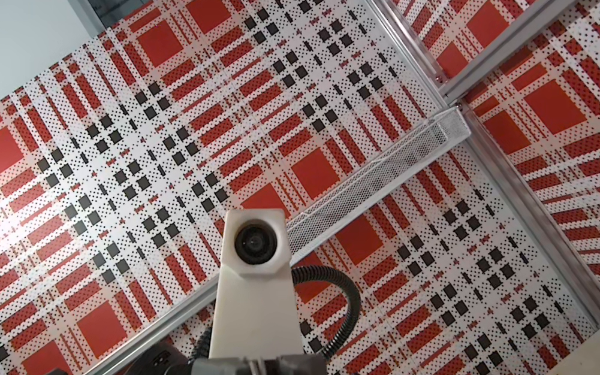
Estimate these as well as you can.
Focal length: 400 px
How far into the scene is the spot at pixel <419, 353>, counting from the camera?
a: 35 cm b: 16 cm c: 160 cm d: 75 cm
d
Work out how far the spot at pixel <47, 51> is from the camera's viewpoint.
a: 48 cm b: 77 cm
b
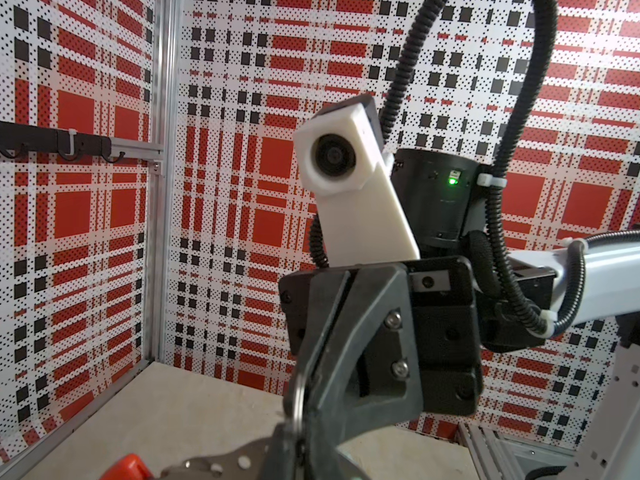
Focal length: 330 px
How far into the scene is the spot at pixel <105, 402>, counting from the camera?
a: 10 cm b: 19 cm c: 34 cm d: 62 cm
d
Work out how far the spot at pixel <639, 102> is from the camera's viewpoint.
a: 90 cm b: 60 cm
b
